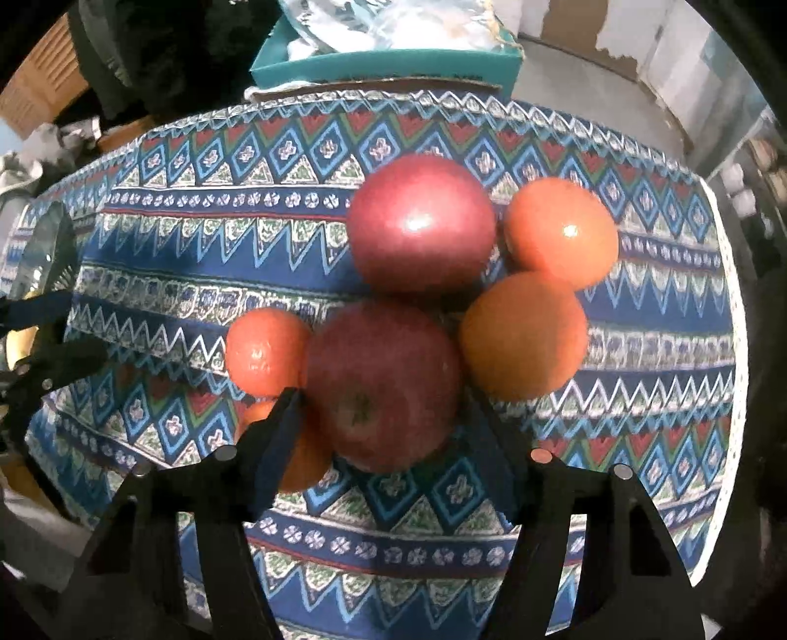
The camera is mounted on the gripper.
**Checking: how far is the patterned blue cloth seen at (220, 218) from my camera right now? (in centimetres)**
19.1 centimetres or so.

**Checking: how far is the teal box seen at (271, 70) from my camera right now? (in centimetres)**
26.7 centimetres or so.

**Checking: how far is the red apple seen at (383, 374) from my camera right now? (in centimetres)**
10.4 centimetres or so.

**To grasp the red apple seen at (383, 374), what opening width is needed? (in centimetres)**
I'd estimate 6.0 centimetres.

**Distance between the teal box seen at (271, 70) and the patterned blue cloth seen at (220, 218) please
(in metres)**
I'd say 0.251 metres.

